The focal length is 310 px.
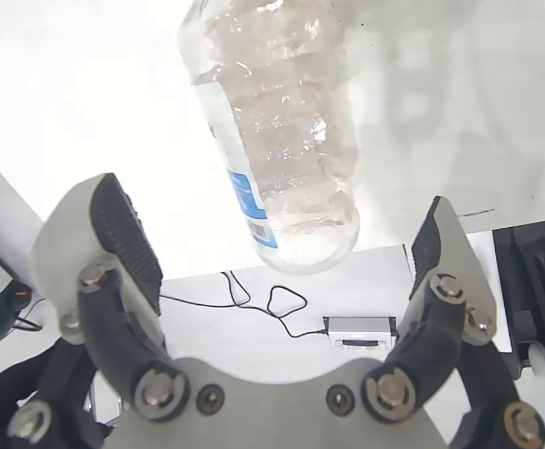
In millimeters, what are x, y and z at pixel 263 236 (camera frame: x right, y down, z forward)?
(-5, 6, 169)

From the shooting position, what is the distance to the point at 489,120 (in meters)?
0.16

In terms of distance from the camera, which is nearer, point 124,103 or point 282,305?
point 124,103

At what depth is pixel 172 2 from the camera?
154 millimetres

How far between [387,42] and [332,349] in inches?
55.00

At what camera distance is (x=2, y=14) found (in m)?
0.17

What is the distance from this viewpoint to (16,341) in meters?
2.08

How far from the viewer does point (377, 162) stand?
0.635 ft

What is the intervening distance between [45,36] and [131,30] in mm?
65

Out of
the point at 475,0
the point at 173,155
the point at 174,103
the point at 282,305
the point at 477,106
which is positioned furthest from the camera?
the point at 282,305

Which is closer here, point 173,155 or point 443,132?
point 443,132

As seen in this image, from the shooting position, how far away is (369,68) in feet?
0.52

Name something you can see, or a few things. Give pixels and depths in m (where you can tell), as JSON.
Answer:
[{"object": "table", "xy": [41, 4], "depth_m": 0.166}, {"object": "water bottle", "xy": [271, 100]}]

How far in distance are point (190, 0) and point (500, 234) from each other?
0.60 m

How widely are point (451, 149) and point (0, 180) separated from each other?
153.3cm

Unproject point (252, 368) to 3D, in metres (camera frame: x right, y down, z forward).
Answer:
(-0.104, 0.734, 1.644)

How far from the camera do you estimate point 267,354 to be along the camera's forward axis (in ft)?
5.04

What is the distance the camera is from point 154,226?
27.2 centimetres
